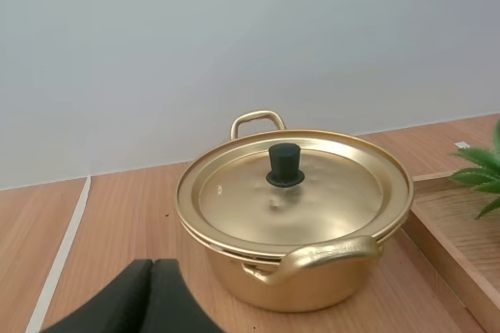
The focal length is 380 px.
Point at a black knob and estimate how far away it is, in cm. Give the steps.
Location: (284, 156)
Opposite edges: (285, 142), (285, 187)
Size in pixels = 187 - 142 = 45 px
True size ≈ 3.3 cm
Depth = focal length · true size / size in pixels = 380 · 3.3 / 45 = 27.9 cm
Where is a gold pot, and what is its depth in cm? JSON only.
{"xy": [293, 210], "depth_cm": 25.4}
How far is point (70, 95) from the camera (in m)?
0.452
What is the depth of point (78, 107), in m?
0.461
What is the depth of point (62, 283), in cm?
34.0
